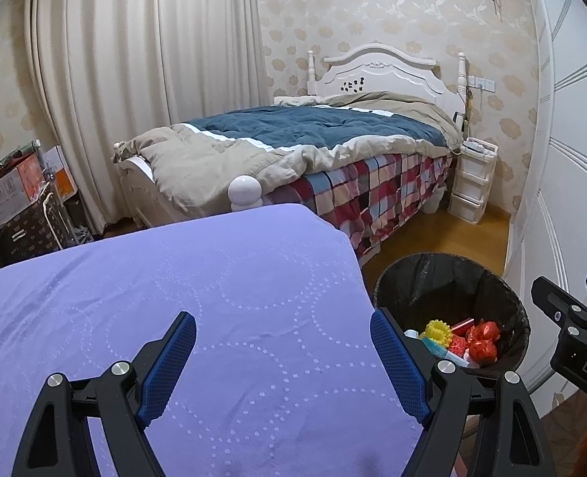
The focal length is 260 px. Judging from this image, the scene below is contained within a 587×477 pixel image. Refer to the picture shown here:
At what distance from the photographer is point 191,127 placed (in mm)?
1030

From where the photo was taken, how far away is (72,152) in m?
1.21

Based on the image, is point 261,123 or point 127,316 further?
point 261,123

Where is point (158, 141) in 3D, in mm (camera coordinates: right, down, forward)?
(-551, -407, 912)

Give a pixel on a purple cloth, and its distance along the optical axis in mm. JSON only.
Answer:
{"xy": [152, 300], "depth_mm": 253}

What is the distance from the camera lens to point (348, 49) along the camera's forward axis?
74.93 inches

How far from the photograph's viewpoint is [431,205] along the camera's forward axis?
5.257 ft

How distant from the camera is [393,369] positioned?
0.08m

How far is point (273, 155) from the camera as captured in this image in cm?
52.9

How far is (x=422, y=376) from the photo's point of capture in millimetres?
65

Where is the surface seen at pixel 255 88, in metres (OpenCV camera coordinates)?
(-0.347, -1.436, 2.145)

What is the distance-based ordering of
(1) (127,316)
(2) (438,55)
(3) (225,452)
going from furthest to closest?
1. (2) (438,55)
2. (1) (127,316)
3. (3) (225,452)

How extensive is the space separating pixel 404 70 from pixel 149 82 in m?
1.99

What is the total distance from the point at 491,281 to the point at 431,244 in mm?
1115

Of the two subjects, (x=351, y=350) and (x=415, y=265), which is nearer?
(x=351, y=350)

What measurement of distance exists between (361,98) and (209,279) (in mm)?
1952

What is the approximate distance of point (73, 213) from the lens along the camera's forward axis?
50.88 inches

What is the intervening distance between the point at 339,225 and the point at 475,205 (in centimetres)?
138.7
